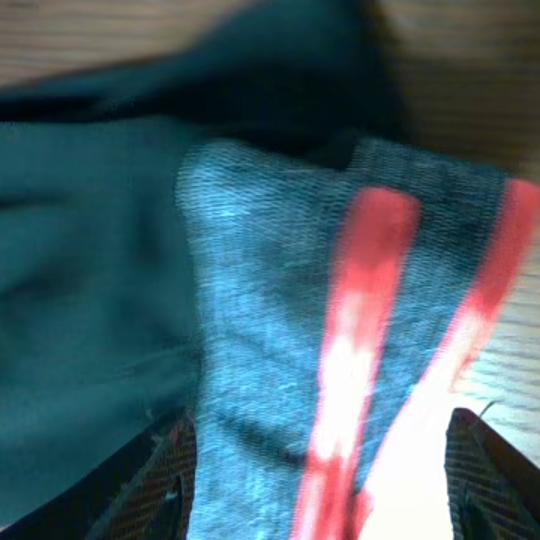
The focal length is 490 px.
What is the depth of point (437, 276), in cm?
12.0
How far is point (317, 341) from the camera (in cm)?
12.8
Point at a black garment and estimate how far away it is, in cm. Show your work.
Pixel: (24, 332)
Edges: (64, 78), (161, 414)
Apparent size = sqrt((161 - 64)**2 + (414 - 78)**2) = 350 px
Physical size ~ 13.5 cm
Distance = focal length * physical size / apparent size = 490 * 13.5 / 350 = 18.9 cm
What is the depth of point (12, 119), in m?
0.192
